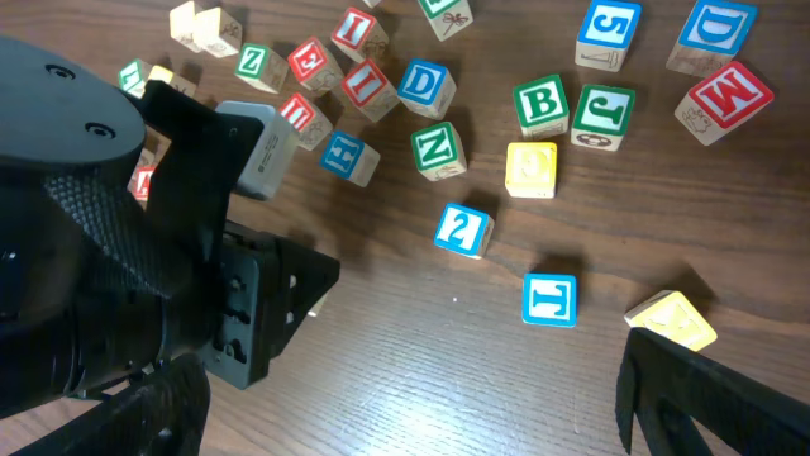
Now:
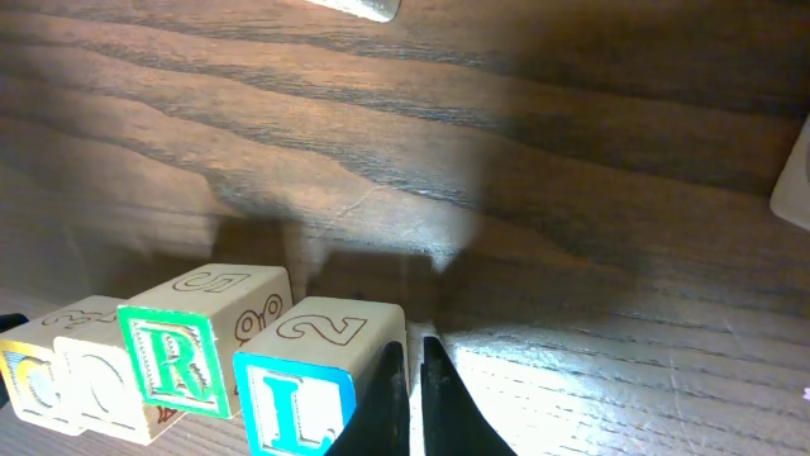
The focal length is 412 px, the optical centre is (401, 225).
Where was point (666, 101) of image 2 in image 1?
[426, 218]
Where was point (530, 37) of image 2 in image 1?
[398, 198]
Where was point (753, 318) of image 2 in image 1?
[443, 277]
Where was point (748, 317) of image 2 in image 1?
[442, 277]
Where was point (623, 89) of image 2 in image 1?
[417, 213]
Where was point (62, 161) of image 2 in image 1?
[242, 211]
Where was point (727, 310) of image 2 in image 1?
[437, 275]
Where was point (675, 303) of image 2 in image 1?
[426, 272]
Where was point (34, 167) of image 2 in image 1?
[229, 211]
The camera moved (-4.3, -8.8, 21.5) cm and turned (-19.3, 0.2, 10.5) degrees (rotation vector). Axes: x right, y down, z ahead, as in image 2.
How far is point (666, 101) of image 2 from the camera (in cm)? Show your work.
Same point in image 1: (426, 218)
Lens distortion: small
Without the rotation = (426, 218) rotated by (19.3, -0.2, -10.5) degrees = (411, 69)
Shift in x = 411 - 666 = -255 px
Pixels from centre = 411 - 401 = 10 px
Depth = (focal length * move right - pixels from centre * move ahead) / shift = (412 * (-4.3) - 10 * 21.5) / (-255) = (-1771.6 - 215) / (-255) = -1986.6 / (-255) = 7.8 cm
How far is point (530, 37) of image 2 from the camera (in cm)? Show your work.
Same point in image 1: (398, 198)
Lens distortion: small
Without the rotation = (398, 198) rotated by (19.3, -0.2, -10.5) degrees = (377, 52)
Shift in x = 377 - 530 = -153 px
Pixels from centre = 377 - 401 = -24 px
Depth = (focal length * move right - pixels from centre * move ahead) / shift = (412 * (-4.3) - (-24) * 21.5) / (-153) = (-1771.6 - (-516)) / (-153) = -1255.6 / (-153) = 8.2 cm
